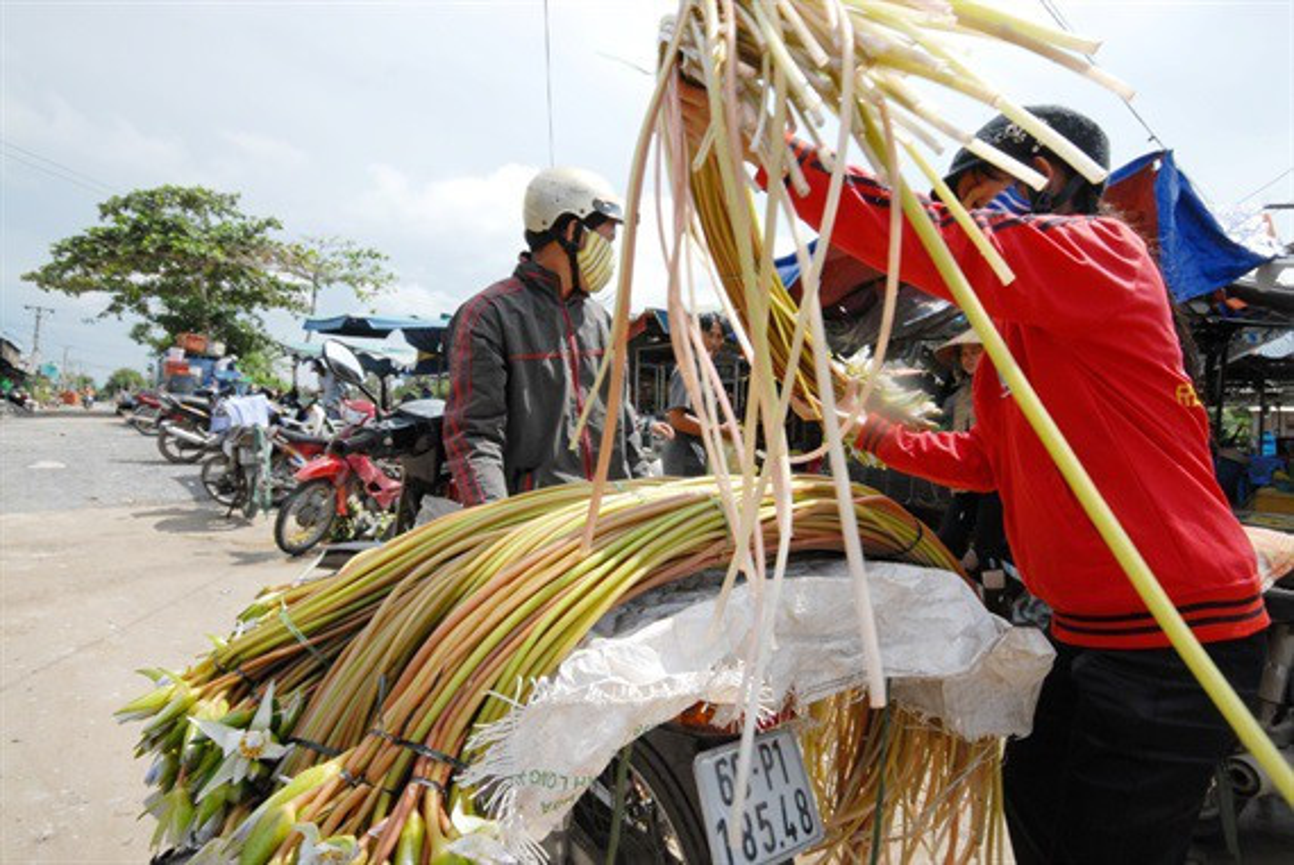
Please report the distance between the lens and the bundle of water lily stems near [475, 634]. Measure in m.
It's 1.233 m away.
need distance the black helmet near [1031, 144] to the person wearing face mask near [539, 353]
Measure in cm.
116.2 cm or so.
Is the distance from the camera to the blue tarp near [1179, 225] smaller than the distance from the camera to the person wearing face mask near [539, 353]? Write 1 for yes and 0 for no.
0
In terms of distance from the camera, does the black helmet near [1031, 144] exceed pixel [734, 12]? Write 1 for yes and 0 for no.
1
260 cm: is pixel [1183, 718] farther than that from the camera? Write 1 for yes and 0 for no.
0
